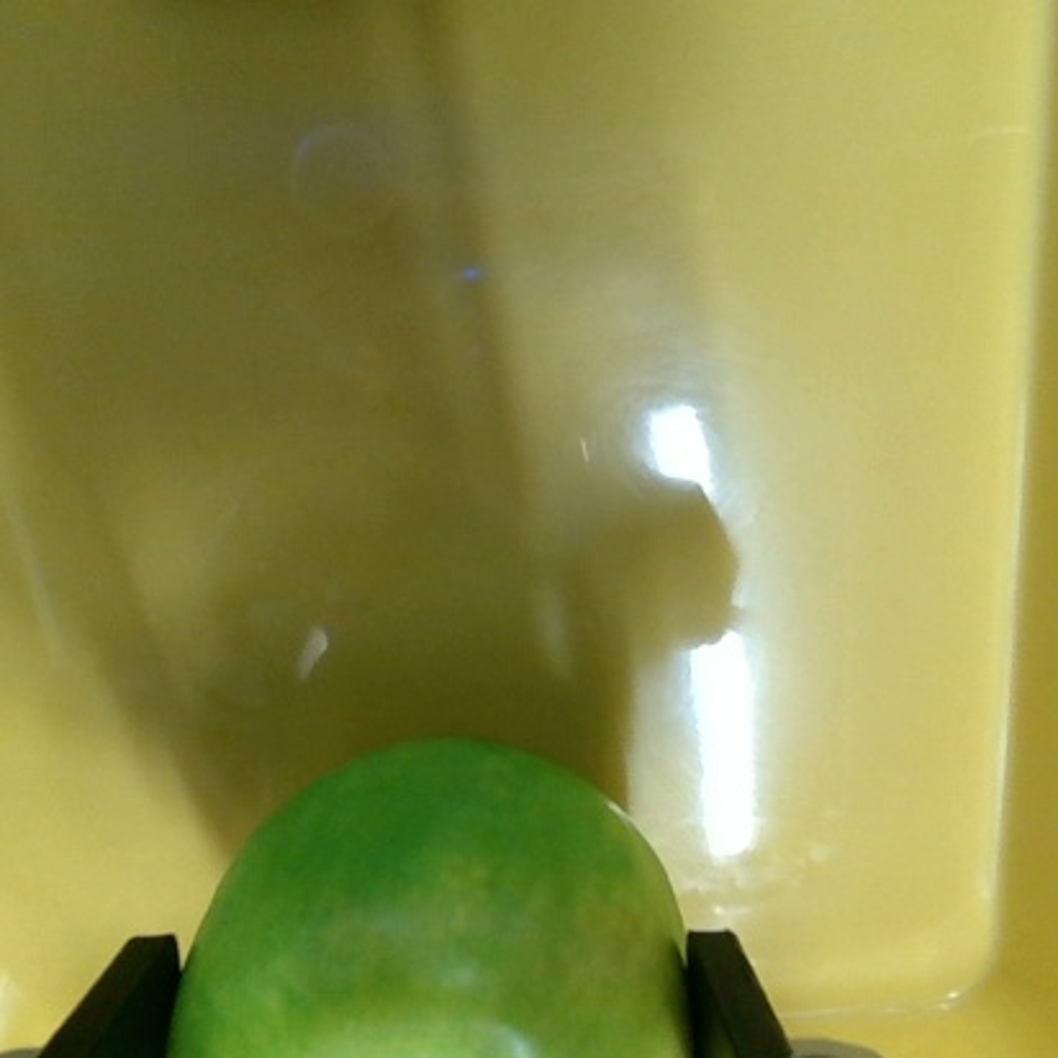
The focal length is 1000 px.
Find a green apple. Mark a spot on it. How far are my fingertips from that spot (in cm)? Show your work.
Where the fingertips would meet: at (433, 961), depth: about 16.4 cm
Green apple: at (432, 1007), depth: about 11.8 cm
Ahead = object depth - fingertip depth = 11.8 - 16.4 = -4.6 cm
Right of the fingertips: about 0.3 cm
Down from the fingertips: about -1.1 cm
Distance = sqrt(ahead^2 + right^2 + down^2) = sqrt((-4.6)^2 + 0.3^2 + (-1.1)^2) = 4.7 cm
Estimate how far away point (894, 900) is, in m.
0.193
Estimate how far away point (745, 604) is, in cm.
17.3
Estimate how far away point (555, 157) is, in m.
0.149
